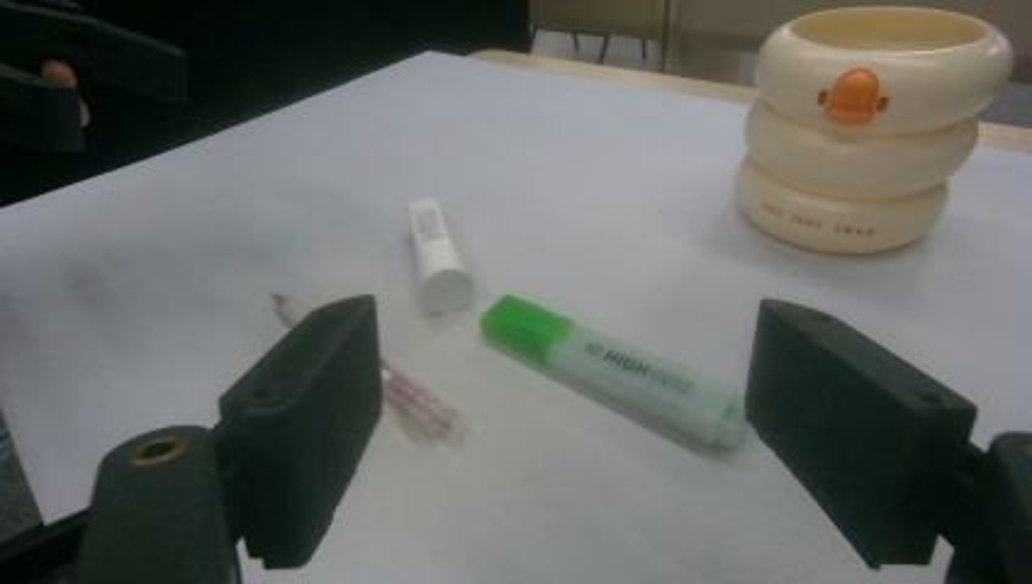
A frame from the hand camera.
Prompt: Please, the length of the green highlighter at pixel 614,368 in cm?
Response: approximately 12cm

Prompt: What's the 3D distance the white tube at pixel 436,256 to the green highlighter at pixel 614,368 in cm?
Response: approximately 11cm

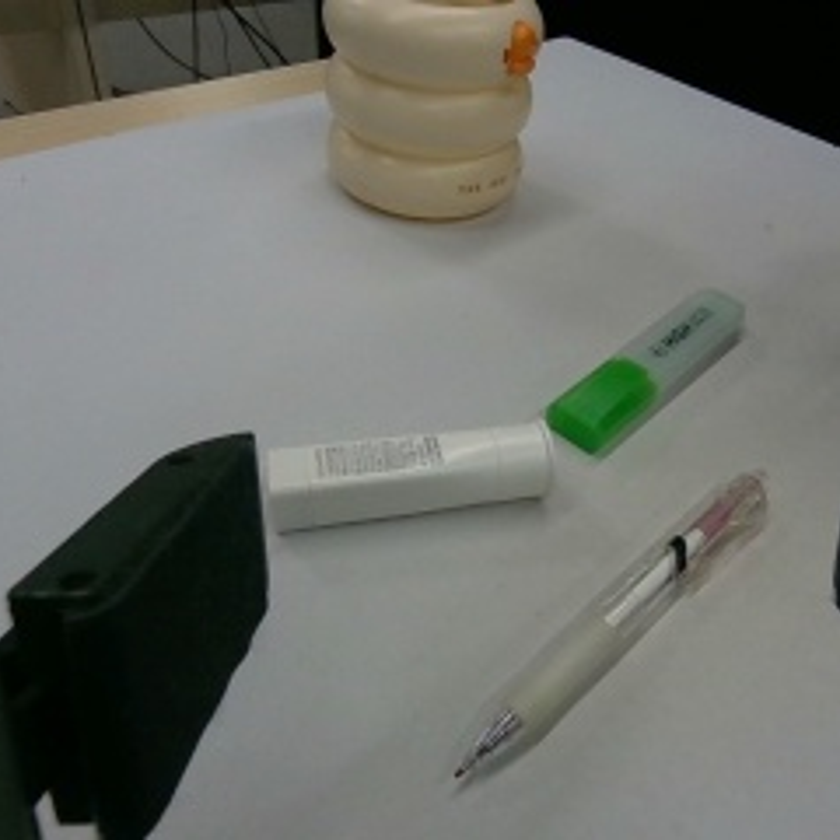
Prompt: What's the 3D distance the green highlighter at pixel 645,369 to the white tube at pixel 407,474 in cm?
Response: approximately 11cm

